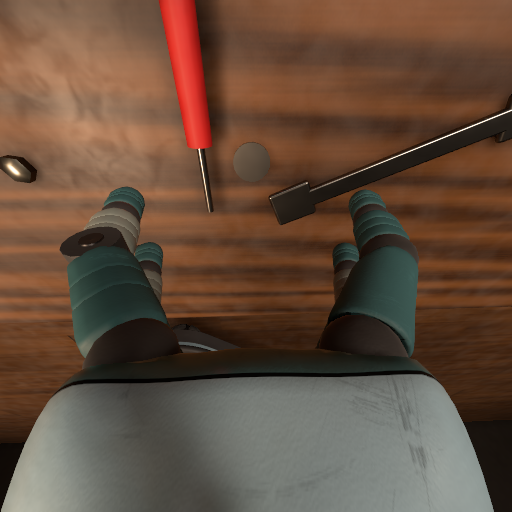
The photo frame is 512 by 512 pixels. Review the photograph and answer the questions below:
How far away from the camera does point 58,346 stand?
2.022ft

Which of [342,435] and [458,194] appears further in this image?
[458,194]

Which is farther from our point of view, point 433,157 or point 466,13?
point 433,157

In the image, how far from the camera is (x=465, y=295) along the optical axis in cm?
39.0

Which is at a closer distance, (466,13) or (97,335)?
(97,335)

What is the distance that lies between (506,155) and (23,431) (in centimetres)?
252.8

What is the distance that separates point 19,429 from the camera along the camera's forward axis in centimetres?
131.1

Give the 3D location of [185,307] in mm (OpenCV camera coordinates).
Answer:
(-135, 99, 384)

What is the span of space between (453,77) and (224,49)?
0.20 m

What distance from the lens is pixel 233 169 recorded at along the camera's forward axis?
22.2cm

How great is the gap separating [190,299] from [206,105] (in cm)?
29.8

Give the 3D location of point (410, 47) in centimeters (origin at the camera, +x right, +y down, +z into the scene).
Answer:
(12.7, -17.1, 16.4)

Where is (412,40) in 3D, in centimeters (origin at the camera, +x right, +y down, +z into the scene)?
(12.6, -17.4, 16.2)

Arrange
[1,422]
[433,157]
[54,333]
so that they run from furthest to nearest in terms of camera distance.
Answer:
[1,422] → [54,333] → [433,157]

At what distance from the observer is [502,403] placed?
51.23 inches

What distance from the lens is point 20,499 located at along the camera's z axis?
2.6 cm

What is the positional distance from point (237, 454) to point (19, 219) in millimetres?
380

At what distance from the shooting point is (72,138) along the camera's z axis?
0.20m

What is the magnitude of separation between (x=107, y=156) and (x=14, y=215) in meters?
0.16

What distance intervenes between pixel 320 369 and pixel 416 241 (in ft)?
1.15

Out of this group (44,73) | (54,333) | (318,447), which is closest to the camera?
(318,447)

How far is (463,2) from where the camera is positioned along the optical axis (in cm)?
15.0

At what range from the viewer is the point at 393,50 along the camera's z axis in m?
0.17
